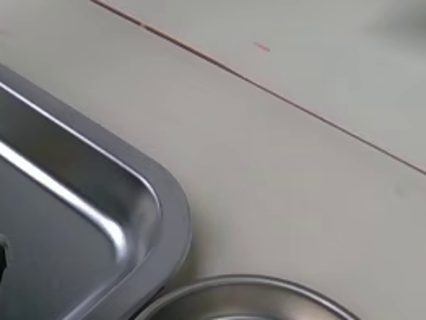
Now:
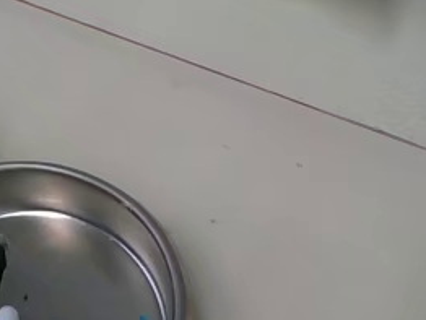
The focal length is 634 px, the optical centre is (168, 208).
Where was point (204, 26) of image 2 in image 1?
[425, 126]
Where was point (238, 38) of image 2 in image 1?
out of view
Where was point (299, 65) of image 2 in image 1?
out of view
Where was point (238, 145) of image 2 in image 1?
out of view
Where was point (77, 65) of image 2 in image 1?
[298, 158]
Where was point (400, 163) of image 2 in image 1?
out of view
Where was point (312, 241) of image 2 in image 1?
out of view
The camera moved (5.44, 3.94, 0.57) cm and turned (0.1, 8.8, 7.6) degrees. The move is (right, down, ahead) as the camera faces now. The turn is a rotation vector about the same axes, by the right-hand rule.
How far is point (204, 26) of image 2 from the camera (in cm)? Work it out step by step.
Same point in image 1: (425, 126)
Lens distortion: small
With the camera's turn undone = (425, 126) rotated by (-0.1, -8.8, -7.6) degrees = (306, 105)
Shift in x = 306 - 204 = 102 px
Pixels from centre = 306 - 168 = 138 px
Depth = (focal length * move right - pixels from centre * move ahead) / shift = (634 * 5.44 - 138 * 0.57) / 102 = (3448.96 - 78.66) / 102 = 3370.3 / 102 = 33.0 cm
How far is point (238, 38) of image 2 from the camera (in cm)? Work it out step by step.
Same point in image 1: out of view, so can't triangulate
Depth ≈ 32.0 cm
